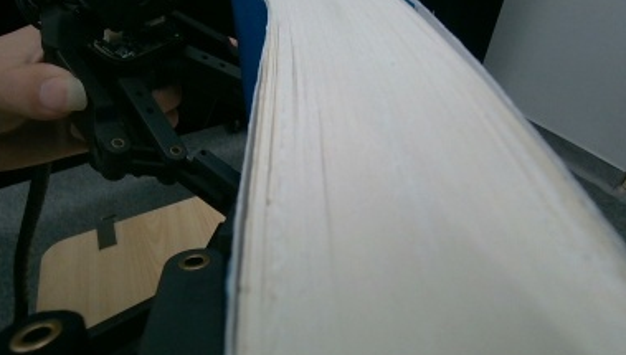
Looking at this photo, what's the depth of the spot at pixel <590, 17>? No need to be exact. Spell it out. Four feet.
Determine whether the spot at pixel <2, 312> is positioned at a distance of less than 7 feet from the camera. Yes.
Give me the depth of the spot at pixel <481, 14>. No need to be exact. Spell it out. Four feet.
